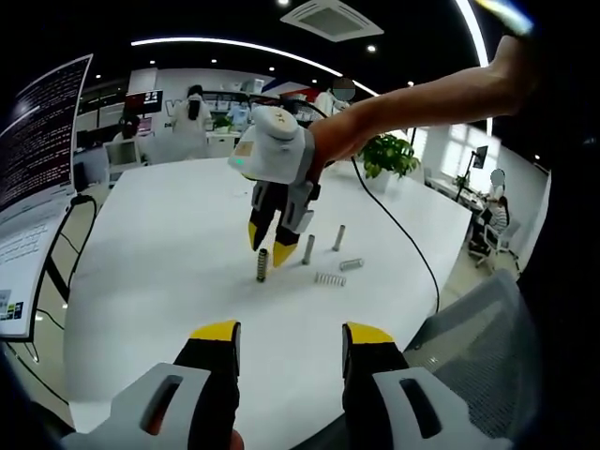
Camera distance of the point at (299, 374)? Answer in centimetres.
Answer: 18.6 centimetres
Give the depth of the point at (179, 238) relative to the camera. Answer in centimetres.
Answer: 36.0 centimetres
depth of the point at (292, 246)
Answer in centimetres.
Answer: 25.8 centimetres
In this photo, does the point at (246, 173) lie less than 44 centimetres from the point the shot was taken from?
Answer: yes
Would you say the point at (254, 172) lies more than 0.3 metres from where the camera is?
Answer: no
